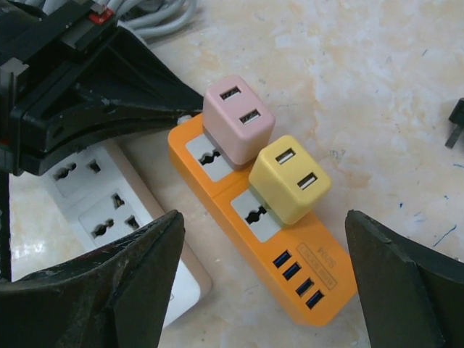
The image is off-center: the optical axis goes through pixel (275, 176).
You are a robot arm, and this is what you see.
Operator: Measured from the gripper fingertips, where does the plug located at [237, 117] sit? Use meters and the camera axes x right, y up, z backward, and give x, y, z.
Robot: -0.017, 0.052, -0.023
